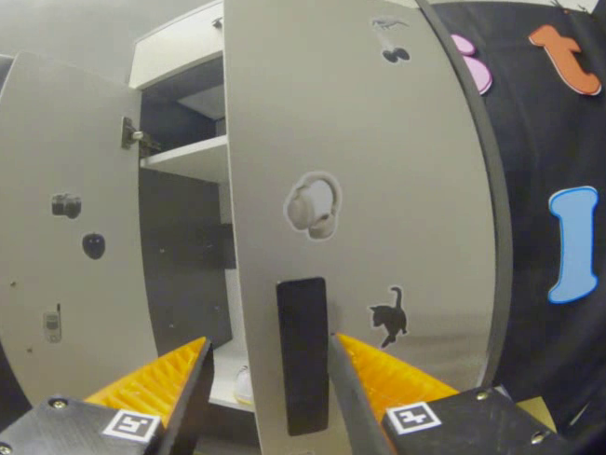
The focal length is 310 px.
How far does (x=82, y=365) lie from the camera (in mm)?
341

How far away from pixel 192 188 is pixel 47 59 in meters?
0.467

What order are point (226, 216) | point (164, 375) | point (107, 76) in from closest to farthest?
point (164, 375) → point (107, 76) → point (226, 216)

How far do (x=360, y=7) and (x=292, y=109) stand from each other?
208mm

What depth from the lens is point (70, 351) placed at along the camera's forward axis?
329 mm

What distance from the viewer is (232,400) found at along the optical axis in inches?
17.08

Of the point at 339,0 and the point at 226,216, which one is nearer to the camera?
the point at 339,0

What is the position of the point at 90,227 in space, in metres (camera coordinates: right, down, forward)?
(-0.350, 0.003, 0.404)

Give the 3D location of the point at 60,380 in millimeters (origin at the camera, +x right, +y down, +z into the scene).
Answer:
(-372, 290, 293)

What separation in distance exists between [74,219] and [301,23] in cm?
45.5

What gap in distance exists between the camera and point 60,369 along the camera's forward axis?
0.303 metres

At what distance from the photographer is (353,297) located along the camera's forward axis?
0.243 meters

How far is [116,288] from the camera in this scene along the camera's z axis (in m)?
0.438

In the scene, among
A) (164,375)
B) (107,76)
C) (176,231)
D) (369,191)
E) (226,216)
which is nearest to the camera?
(164,375)

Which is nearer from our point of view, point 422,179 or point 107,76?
point 422,179

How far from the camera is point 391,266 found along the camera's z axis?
0.254 meters

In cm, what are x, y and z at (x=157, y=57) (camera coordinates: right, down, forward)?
(-27.8, -38.6, 44.9)

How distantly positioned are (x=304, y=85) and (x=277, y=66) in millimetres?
32

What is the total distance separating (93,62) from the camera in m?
0.406

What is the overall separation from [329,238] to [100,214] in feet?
1.344

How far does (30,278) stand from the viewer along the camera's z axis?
29.3 cm

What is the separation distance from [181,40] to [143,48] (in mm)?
123

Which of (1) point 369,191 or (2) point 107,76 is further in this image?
(2) point 107,76
